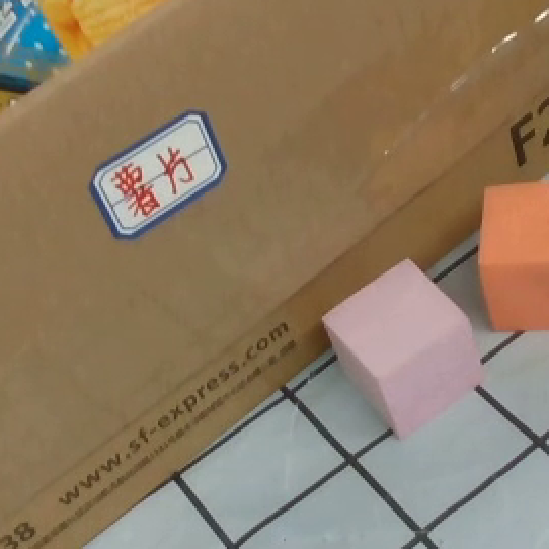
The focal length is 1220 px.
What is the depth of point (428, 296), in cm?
39.3
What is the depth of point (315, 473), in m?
0.406
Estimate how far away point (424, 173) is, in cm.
40.9
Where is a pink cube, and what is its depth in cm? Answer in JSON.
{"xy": [402, 337], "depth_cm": 38.5}
